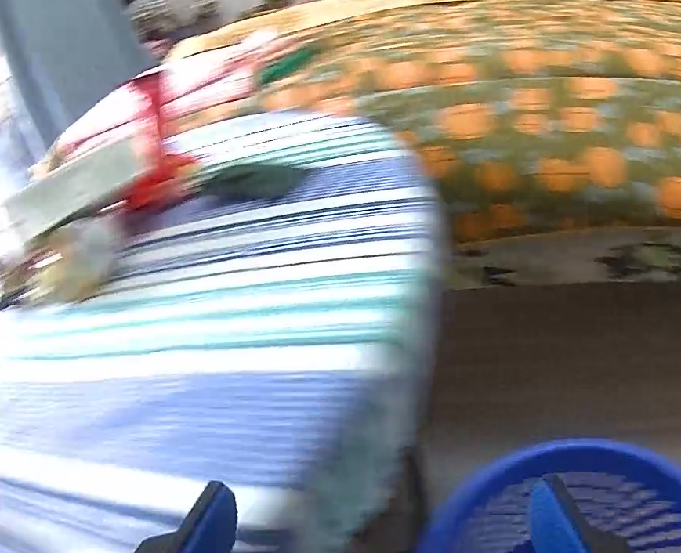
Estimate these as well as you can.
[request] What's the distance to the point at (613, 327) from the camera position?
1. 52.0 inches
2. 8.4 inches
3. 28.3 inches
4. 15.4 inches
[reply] 3.
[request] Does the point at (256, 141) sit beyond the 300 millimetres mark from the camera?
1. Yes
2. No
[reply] 1.
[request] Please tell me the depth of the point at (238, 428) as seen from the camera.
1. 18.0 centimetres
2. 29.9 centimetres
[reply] 1.
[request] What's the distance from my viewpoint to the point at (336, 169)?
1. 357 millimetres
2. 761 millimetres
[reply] 1.
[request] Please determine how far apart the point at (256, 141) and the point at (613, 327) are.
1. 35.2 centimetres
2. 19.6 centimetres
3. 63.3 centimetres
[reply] 3.
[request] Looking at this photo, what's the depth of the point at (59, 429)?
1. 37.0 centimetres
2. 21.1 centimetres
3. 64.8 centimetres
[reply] 2.
